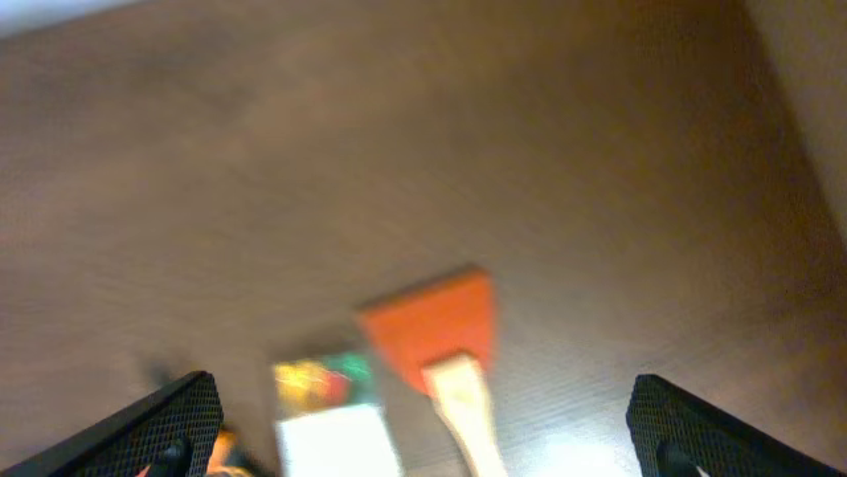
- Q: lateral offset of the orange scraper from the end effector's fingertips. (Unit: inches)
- 0.2 inches to the right.
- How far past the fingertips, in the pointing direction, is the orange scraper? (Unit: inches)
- 7.8 inches.
